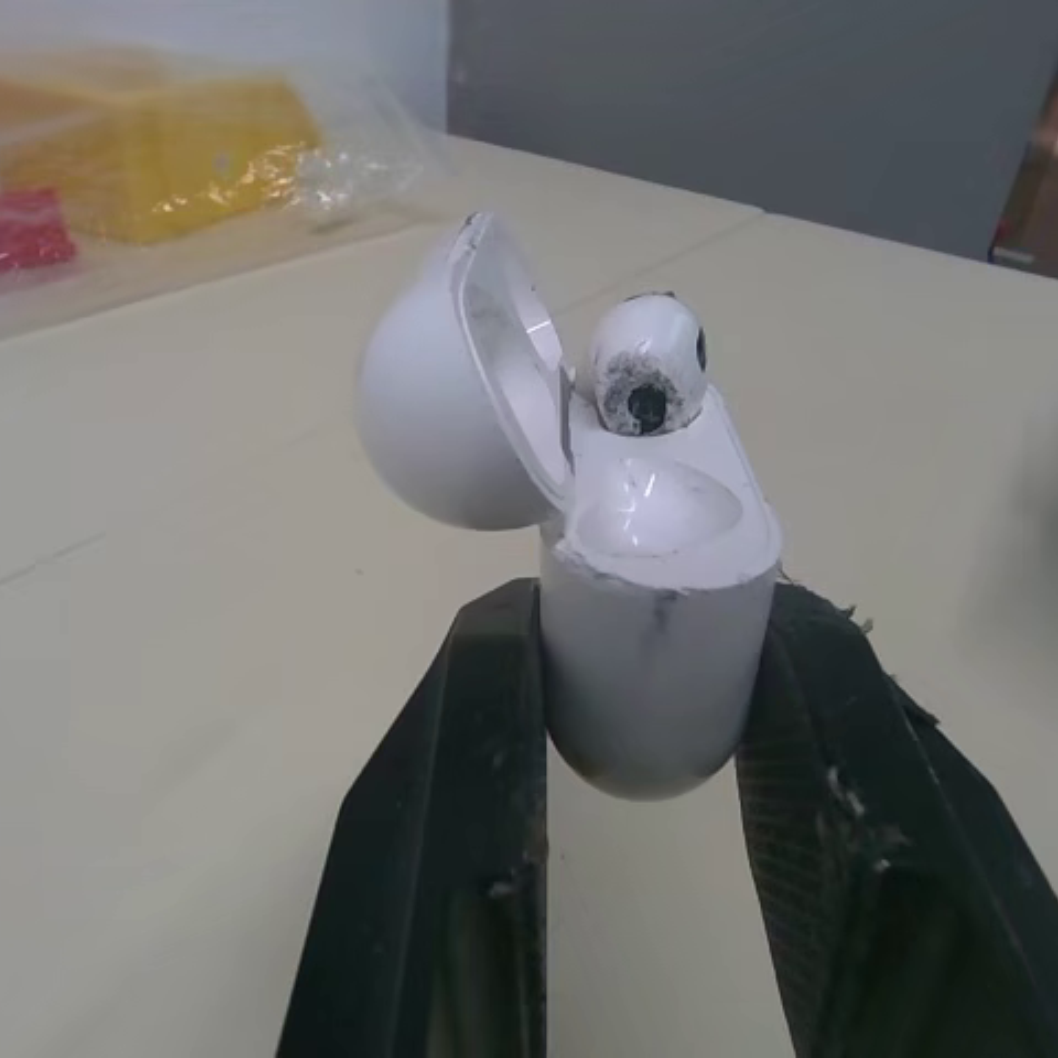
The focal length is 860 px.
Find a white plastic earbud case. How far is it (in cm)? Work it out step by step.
Pixel: (660, 530)
Endpoints: (431, 254), (742, 730)
Size in pixels = sqrt((742 - 431)^2 + (730 - 254)^2) = 569 px
Actual size ≈ 5.0 cm
Depth = focal length * actual size / size in pixels = 860 * 5.0 / 569 = 7.6 cm
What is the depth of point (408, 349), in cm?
6.7
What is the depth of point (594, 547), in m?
0.068
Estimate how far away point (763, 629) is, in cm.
7.4
